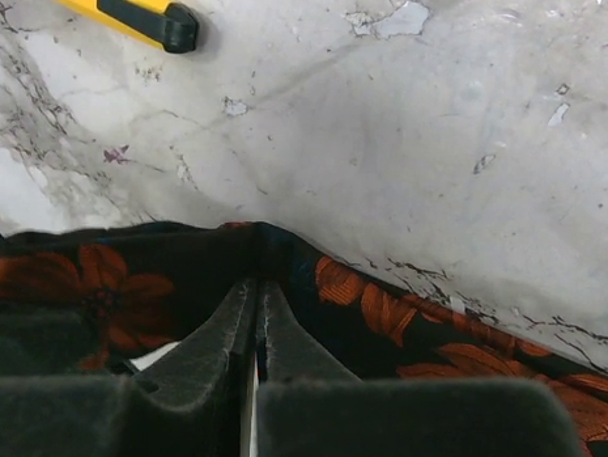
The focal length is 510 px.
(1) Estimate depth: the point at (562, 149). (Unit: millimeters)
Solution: 108 millimeters
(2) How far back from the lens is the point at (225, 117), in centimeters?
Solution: 15.2 centimeters
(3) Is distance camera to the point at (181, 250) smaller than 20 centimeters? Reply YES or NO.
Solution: YES
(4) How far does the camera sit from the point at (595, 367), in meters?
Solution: 0.113 meters
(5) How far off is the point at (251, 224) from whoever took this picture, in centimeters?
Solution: 15.2 centimeters
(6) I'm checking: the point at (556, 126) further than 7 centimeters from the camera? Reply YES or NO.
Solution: YES
